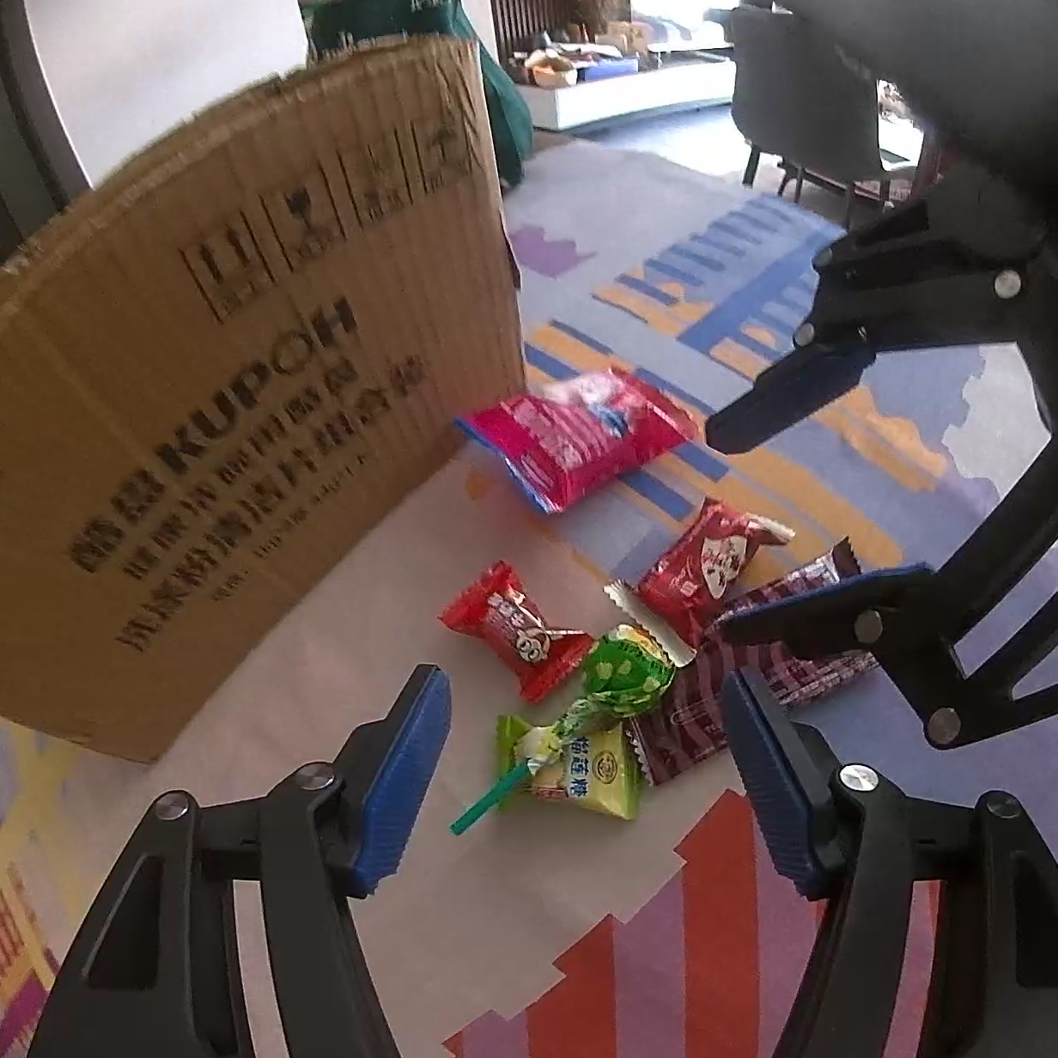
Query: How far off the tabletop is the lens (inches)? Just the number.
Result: 6.4
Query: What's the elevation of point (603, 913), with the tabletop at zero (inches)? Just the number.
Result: 0.0
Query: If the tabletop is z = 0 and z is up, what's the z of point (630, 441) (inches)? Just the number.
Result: 0.7
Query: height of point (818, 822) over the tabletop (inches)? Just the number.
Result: 3.3
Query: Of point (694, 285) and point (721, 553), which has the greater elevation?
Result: point (721, 553)
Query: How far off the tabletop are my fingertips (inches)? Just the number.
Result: 1.3
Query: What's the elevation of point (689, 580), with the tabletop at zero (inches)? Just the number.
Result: 0.9
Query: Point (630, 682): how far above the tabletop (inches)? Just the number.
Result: 1.1
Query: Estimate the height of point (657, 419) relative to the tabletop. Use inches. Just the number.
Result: 0.7
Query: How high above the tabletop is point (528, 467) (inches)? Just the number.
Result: 0.8
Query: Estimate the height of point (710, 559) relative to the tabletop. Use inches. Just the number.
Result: 0.9
